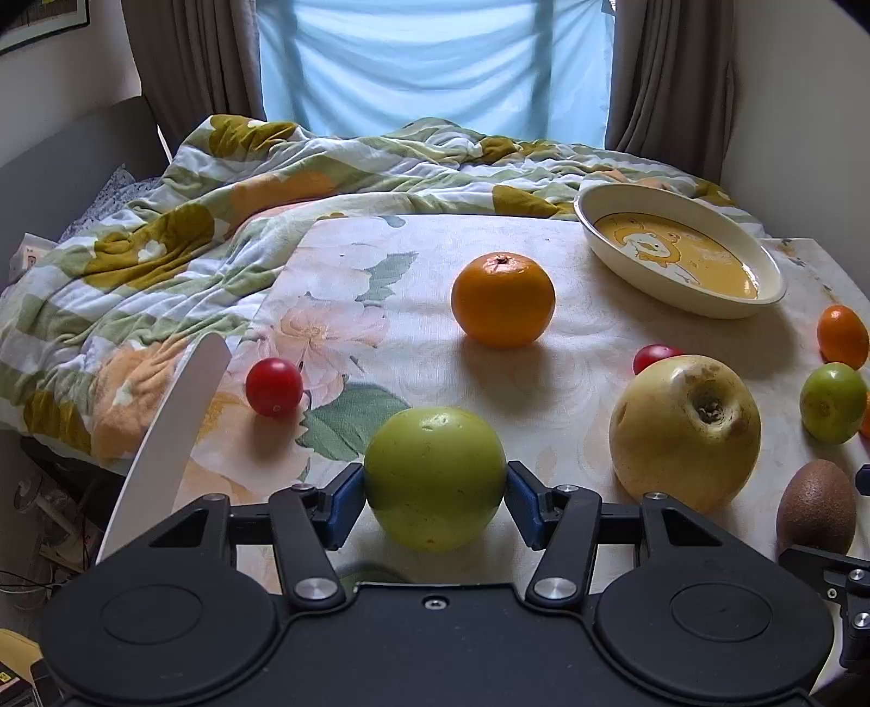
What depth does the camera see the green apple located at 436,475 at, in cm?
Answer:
Looks like 12.4cm.
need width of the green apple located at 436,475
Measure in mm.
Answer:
My estimate is 47mm.
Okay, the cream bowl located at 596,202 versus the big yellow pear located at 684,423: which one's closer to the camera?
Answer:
The nearer one is the big yellow pear.
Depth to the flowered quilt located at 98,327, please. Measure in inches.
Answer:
Maybe 21.5in.
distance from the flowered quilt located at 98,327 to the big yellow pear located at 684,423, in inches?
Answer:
It's about 32.6in.
